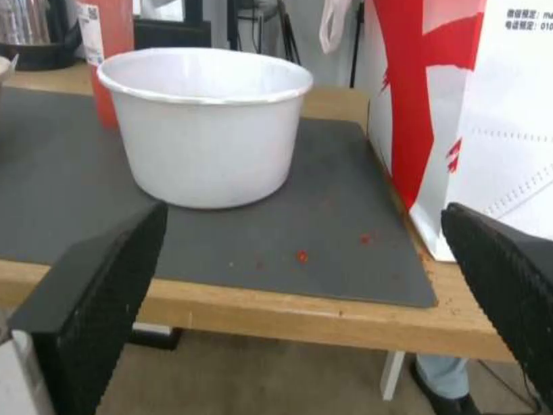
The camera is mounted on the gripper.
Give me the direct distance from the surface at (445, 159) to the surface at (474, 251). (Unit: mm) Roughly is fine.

About 208 mm

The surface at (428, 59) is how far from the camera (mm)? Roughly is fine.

About 286 mm

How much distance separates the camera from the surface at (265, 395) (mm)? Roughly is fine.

About 1165 mm

